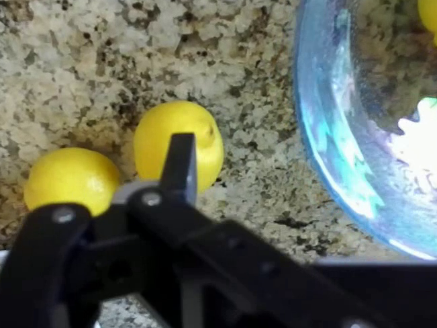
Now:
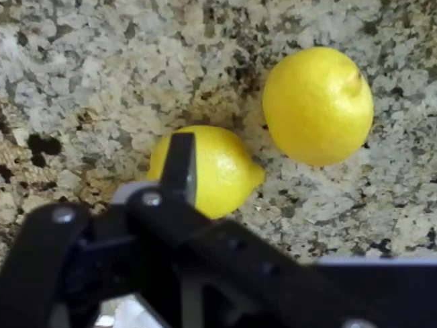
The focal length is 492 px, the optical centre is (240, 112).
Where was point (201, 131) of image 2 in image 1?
[80, 153]
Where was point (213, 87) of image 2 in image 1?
[98, 117]
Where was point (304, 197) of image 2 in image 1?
hidden
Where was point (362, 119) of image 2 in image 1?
[208, 166]
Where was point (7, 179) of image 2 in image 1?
out of view
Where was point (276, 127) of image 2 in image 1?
[140, 162]
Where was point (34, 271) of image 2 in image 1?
on the gripper
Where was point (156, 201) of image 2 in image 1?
on the gripper
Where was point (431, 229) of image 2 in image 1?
hidden
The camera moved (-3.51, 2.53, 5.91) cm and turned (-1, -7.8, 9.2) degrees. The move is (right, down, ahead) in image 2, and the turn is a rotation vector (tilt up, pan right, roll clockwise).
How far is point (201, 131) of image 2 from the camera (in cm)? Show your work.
Same point in image 1: (80, 153)
Lens distortion: small
Corrected for the turn = (80, 153) rotated by (1, 7.8, -9.2) degrees = (159, 162)
Disparity in x = 159 − 201 = -42 px
Pixels from centre = 159 − 240 = -81 px
Depth = (focal length × move right − pixels from centre × move ahead) / disparity = (492 × (-3.51) − (-81) × 5.91) / (-42) = (-1726.92 − (-478.71)) / (-42) = -1248.21 / (-42) = 29.7 cm
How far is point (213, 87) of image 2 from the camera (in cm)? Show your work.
Same point in image 1: (98, 117)
Lens distortion: small
Corrected for the turn = (98, 117) rotated by (1, 7.8, -9.2) degrees = (170, 125)
Disparity in x = 170 − 213 = -43 px
Pixels from centre = 170 − 240 = -70 px
Depth = (focal length × move right − pixels from centre × move ahead) / disparity = (492 × (-3.51) − (-70) × 5.91) / (-43) = (-1726.92 − (-413.7)) / (-43) = -1313.22 / (-43) = 30.5 cm
